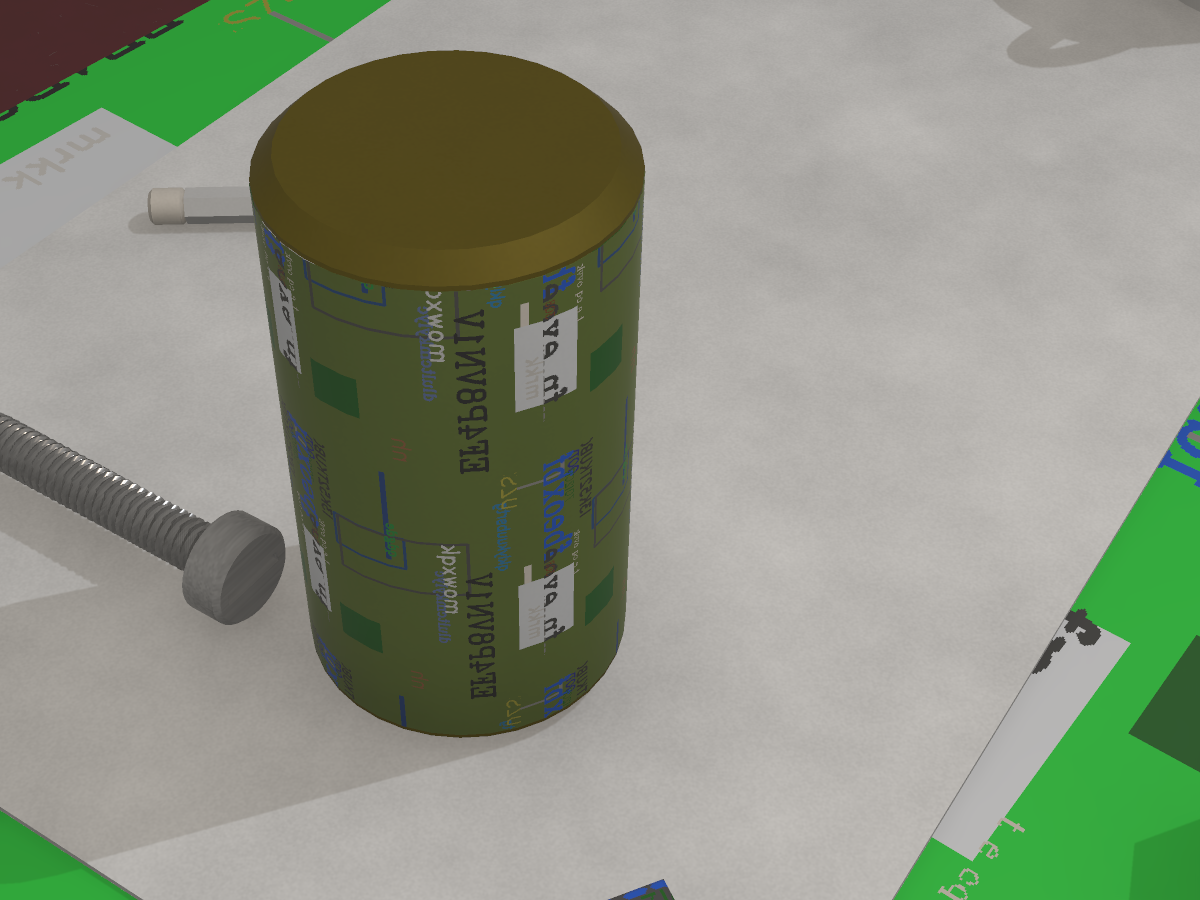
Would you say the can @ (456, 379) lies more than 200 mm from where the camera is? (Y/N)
Y
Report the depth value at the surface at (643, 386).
The camera is separated from the surface at (643, 386) by 441 mm.
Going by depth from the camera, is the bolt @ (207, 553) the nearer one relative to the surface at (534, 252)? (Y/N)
N
